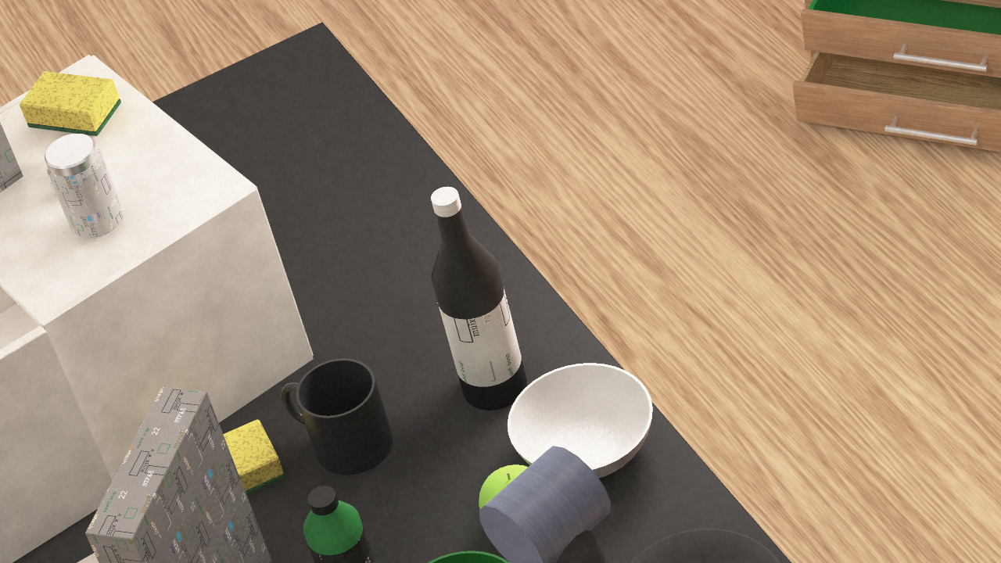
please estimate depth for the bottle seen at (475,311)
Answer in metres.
2.66 m.
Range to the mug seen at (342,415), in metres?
2.67 m.
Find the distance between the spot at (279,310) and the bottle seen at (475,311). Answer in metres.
0.27 m.
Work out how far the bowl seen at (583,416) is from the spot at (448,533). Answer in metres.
0.21 m.
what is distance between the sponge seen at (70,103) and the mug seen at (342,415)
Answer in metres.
0.50 m.
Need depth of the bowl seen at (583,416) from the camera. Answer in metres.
2.72 m.
